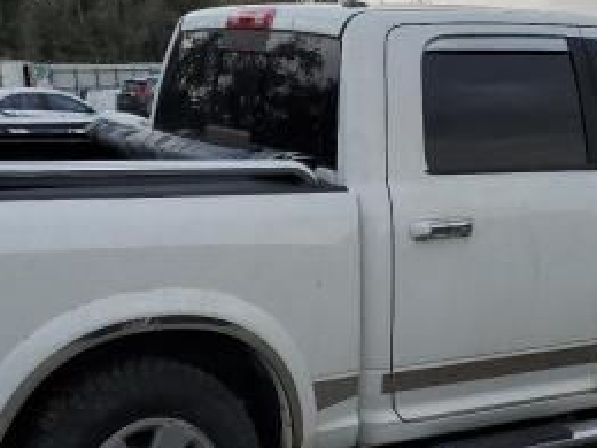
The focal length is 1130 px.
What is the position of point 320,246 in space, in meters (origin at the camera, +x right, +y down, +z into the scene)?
(0.07, 0.08, 3.73)

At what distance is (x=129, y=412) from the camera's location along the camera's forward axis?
3477 millimetres

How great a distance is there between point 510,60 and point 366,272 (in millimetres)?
1065

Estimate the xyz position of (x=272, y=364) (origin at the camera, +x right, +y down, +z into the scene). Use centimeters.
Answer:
(-9, 46, 371)

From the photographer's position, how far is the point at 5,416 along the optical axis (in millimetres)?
3283

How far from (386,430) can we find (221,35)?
182 cm

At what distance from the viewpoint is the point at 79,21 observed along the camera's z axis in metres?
69.0

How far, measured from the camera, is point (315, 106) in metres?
4.10

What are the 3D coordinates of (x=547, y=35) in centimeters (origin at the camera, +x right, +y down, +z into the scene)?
(96, -72, 439)

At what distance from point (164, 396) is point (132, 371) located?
130mm

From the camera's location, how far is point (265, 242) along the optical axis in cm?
363

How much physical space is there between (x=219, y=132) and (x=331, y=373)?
1.30 m

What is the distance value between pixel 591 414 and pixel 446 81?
67.9 inches

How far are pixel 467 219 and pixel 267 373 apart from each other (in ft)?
2.95

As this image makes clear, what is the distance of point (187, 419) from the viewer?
359 centimetres

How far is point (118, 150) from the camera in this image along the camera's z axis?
5.01m

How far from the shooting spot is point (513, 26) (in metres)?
4.33

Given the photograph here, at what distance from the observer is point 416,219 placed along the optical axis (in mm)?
3905
